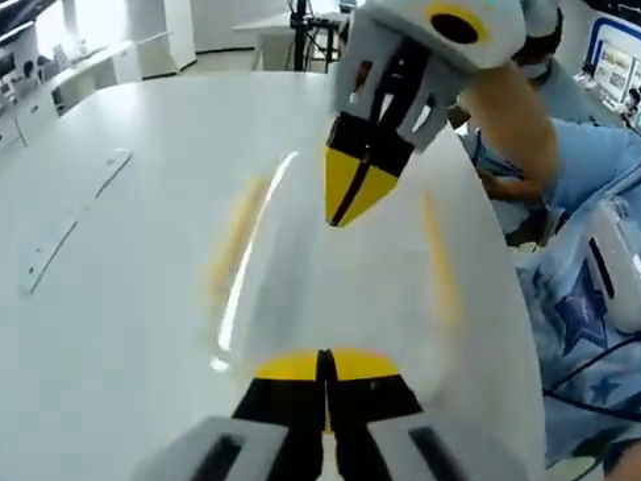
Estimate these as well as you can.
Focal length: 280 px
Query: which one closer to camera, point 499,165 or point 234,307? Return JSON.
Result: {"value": "point 234,307"}
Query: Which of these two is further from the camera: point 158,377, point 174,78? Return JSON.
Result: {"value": "point 174,78"}
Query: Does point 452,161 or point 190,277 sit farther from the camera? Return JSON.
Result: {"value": "point 452,161"}
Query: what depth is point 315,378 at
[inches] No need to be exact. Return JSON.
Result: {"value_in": 3}
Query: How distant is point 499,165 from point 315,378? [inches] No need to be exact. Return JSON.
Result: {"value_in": 38}
